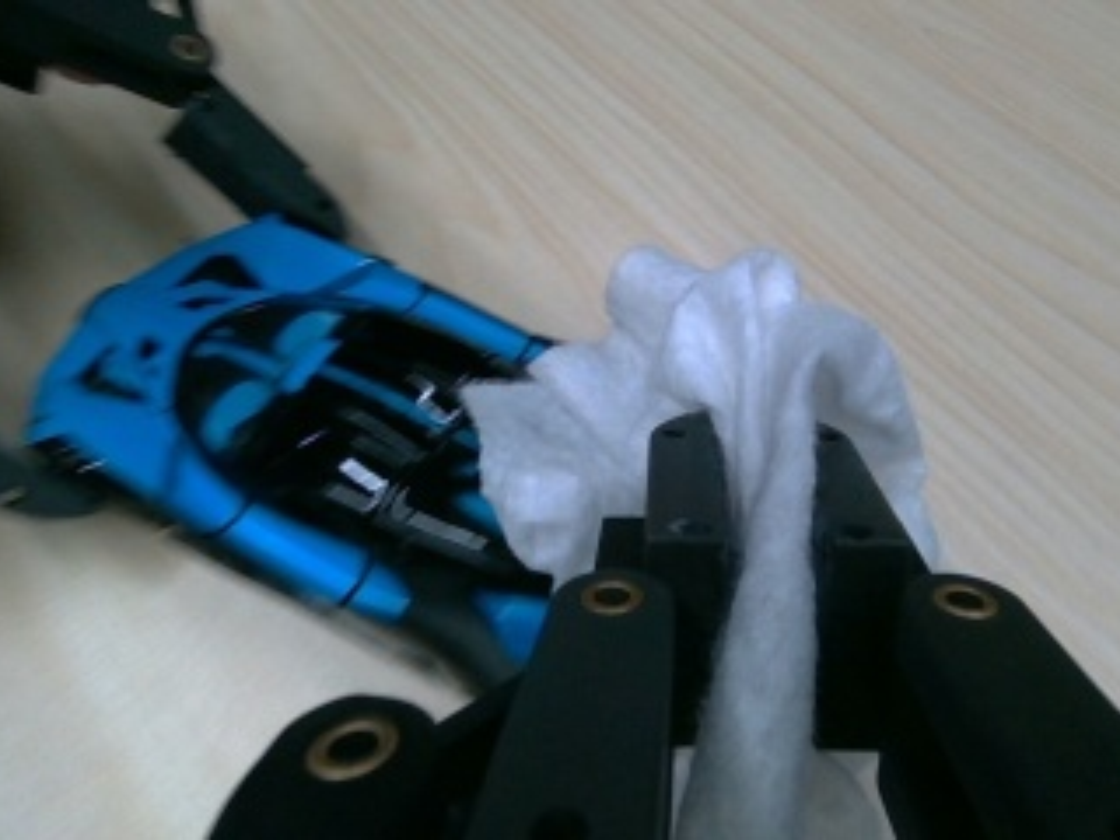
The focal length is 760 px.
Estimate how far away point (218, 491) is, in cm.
13.0
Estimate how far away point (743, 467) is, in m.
0.095
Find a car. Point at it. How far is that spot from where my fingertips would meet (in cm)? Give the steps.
Where the fingertips would meet: at (727, 463), depth ≈ 11.2 cm
Car: at (250, 397), depth ≈ 13.9 cm
Ahead = object depth - fingertip depth = 13.9 - 11.2 = 2.7 cm
Right of the fingertips ≈ -8.5 cm
Down from the fingertips ≈ -1.1 cm
Total distance = √(ahead² + right² + down²) = √(2.7² + (-8.5)² + (-1.1)²) = 9.0 cm
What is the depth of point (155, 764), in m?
0.130
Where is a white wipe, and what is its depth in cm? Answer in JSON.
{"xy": [757, 358], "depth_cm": 10.3}
